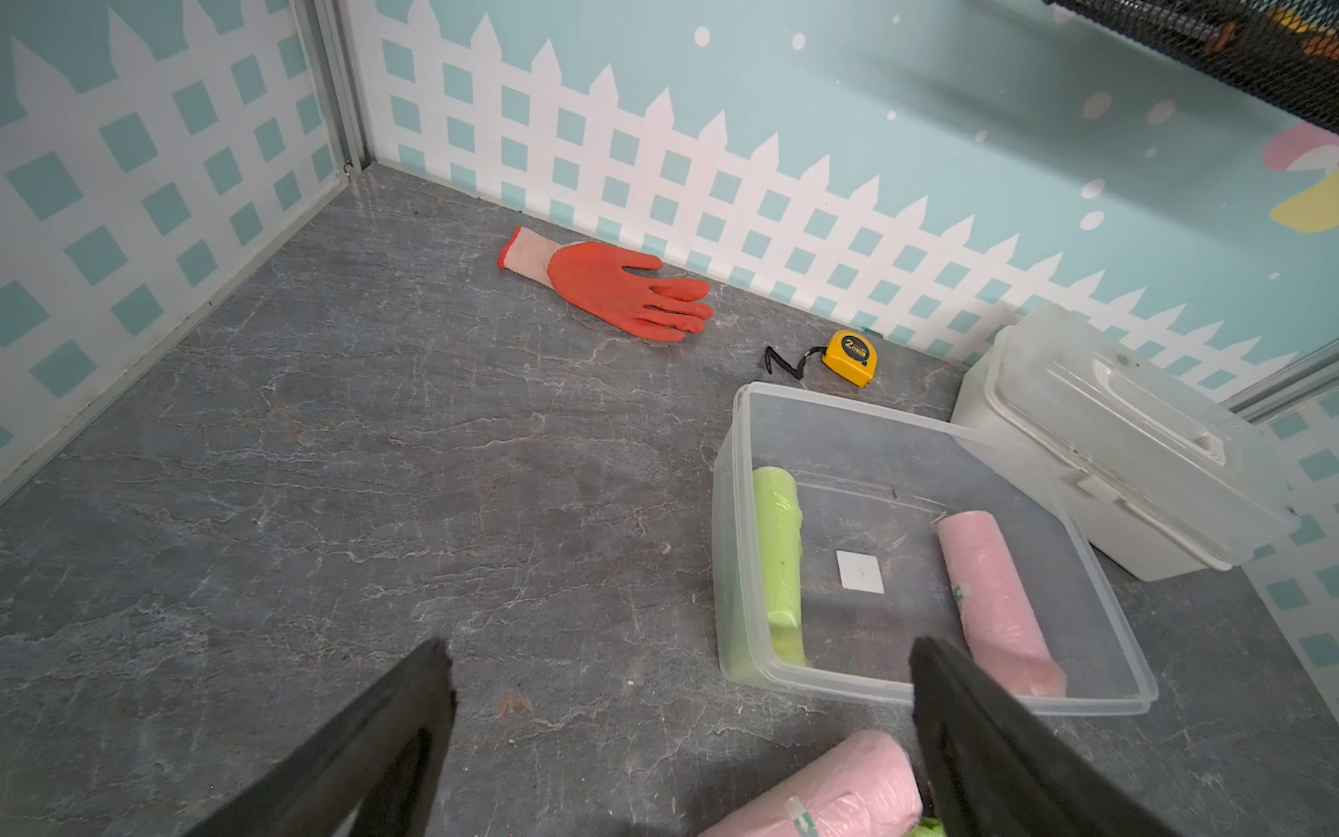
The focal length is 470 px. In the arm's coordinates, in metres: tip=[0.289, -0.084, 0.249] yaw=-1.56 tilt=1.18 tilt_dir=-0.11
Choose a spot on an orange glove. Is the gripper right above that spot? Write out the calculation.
Orange glove: pixel (653, 306)
Going straight down, the gripper lands at: (559, 767)
Error right in the picture ≈ 0.040 m
Error up in the picture ≈ 0.377 m
Picture right, in the arm's axes = (cos(yaw), sin(yaw)) = (cos(-1.56), sin(-1.56)) = (0.011, -1.000)
Picture up, in the arm's axes = (-sin(yaw), cos(yaw)) = (1.000, 0.011)
Move = error right · picture right + error up · picture up = 0.040 · (0.011, -1.000) + 0.377 · (1.000, 0.011) = (0.377, -0.036) m
Target = tip + move = (0.289, -0.084) + (0.377, -0.036) = (0.666, -0.120) m
Distance to move = √(0.377² + (-0.036)²) = 0.379 m
Lined up (within 0.02 m)? 0.379 ≥ 0.02, so no
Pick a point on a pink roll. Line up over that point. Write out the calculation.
Pink roll: pixel (1001, 629)
Going straight down, the gripper lands at: (559, 767)
Error right in the picture ≈ 0.325 m
Error up in the picture ≈ 0.083 m
Picture right, in the arm's axes = (cos(yaw), sin(yaw)) = (cos(-1.56), sin(-1.56)) = (0.011, -1.000)
Picture up, in the arm's axes = (-sin(yaw), cos(yaw)) = (1.000, 0.011)
Move = error right · picture right + error up · picture up = 0.325 · (0.011, -1.000) + 0.083 · (1.000, 0.011) = (0.087, -0.324) m
Target = tip + move = (0.289, -0.084) + (0.087, -0.324) = (0.376, -0.408) m
Distance to move = √(0.087² + (-0.324)²) = 0.335 m
Lined up already (within 0.02 m)? 0.335 ≥ 0.02, so no
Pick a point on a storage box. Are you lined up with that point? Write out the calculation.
Storage box: pixel (890, 469)
Going straight down, the gripper lands at: (559, 767)
Error right in the picture ≈ 0.274 m
Error up in the picture ≈ 0.218 m
Picture right, in the arm's axes = (cos(yaw), sin(yaw)) = (cos(-1.56), sin(-1.56)) = (0.011, -1.000)
Picture up, in the arm's axes = (-sin(yaw), cos(yaw)) = (1.000, 0.011)
Move = error right · picture right + error up · picture up = 0.274 · (0.011, -1.000) + 0.218 · (1.000, 0.011) = (0.221, -0.272) m
Target = tip + move = (0.289, -0.084) + (0.221, -0.272) = (0.510, -0.356) m
Distance to move = √(0.221² + (-0.272)²) = 0.350 m
Lined up (within 0.02 m)? 0.350 ≥ 0.02, so no
